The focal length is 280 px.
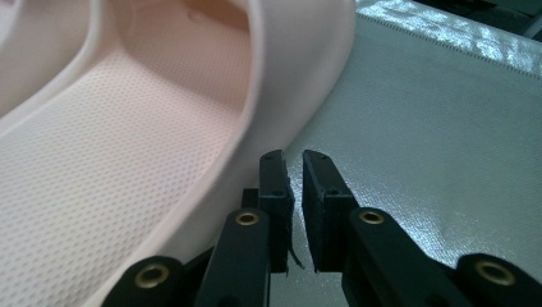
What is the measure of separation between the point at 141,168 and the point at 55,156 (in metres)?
0.05

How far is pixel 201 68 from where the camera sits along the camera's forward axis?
208 millimetres

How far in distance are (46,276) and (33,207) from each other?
0.04 meters

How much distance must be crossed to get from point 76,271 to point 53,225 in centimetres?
3.0

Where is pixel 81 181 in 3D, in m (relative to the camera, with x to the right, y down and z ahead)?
(-0.107, 0.016, 0.156)

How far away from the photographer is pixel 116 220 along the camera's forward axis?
0.14 m

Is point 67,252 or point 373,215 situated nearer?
point 373,215

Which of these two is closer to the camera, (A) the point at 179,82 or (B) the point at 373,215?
(B) the point at 373,215

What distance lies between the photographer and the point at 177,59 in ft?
0.69

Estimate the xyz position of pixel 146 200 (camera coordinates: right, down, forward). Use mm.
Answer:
(-67, 25, 150)

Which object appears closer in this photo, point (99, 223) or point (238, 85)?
point (99, 223)

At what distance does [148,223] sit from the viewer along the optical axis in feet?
0.46

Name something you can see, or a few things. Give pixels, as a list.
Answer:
- grey shelf [433, 128]

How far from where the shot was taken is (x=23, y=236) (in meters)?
0.13

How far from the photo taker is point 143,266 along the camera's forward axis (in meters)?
0.06

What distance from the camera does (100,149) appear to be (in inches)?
6.58

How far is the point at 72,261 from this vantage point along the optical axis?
13.6 centimetres

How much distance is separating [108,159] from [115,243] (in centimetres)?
5.7
